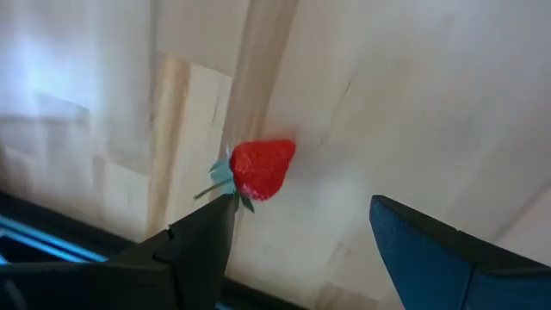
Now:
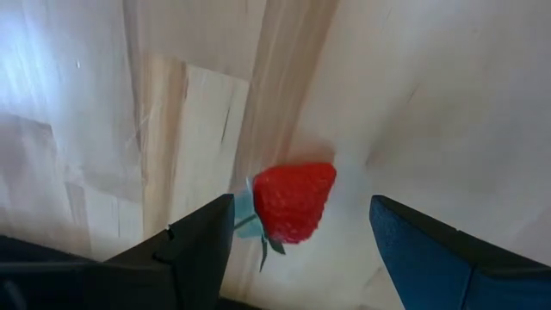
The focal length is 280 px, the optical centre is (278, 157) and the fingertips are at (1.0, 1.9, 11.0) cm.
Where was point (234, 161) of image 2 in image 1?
[221, 138]
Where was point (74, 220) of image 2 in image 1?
[93, 190]
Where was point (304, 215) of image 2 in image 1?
[268, 176]
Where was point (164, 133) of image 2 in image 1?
[170, 115]
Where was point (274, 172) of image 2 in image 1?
[247, 146]
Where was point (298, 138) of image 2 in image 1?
[269, 120]
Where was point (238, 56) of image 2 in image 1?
[225, 56]
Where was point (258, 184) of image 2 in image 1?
[235, 155]
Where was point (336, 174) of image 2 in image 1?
[295, 148]
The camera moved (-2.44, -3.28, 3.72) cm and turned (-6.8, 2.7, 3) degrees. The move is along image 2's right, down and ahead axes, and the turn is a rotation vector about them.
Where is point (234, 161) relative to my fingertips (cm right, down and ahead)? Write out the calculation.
In image 1: (221, 138)
Lens distortion: small
Corrected for the turn = (221, 138) rotated by (6.8, -2.7, -3) degrees = (204, 107)
Shift in y = 107 - 161 = -54 px
Pixels from centre = 107 - 157 = -50 px
Depth = (focal length · move down - pixels from centre · move ahead) / shift = (280 · (-3.28) - (-50) · 3.72) / (-54) = (-918.4 - (-186)) / (-54) = -732.4 / (-54) = 13.6 cm
Right of the camera = (x - centre x) · depth / focal length = (234 - 278) · 13.6 / 280 = -2.1 cm
Down from the camera = (y - centre y) · depth / focal length = (161 - 157) · 13.6 / 280 = 0.2 cm
Offset = (right, down, depth) - fingertips = (-2.1, 0.2, 13.6) - (1.0, 1.9, 11.0) = (-3.1, -1.7, 2.6) cm
Between the fingers? no
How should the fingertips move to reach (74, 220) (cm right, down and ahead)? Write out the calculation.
In image 1: (93, 190)
Lens distortion: small
Corrected for the turn = (93, 190) rotated by (6.8, -2.7, -3) degrees = (76, 167)
Shift in y = 167 - 220 = -53 px
Pixels from centre = 167 - 157 = 10 px
Depth = (focal length · move down - pixels from centre · move ahead) / shift = (280 · (-3.28) - 10 · 3.72) / (-53) = (-918.4 - 37.2) / (-53) = -955.6 / (-53) = 18.0 cm
Right of the camera ≈ -13.3 cm
Down from the camera ≈ 4.1 cm
Offset = (right, down, depth) - fingertips = (-13.3, 4.1, 18.0) - (1.0, 1.9, 11.0) = (-14.3, 2.2, 7.0) cm
Between the fingers? no
